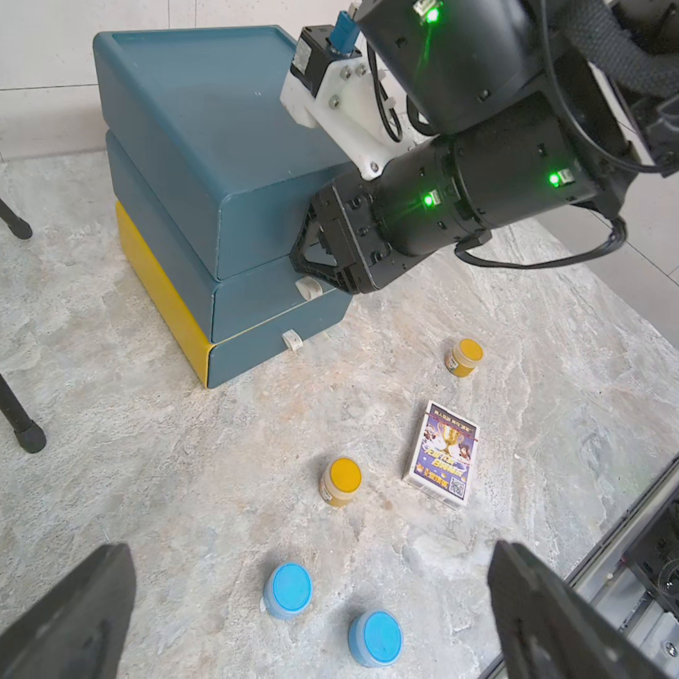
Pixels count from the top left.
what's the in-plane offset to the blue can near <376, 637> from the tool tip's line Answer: right by 0.046 m, then down by 0.254 m
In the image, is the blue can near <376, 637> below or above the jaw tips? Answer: below
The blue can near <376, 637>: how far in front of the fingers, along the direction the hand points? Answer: 0.118 m
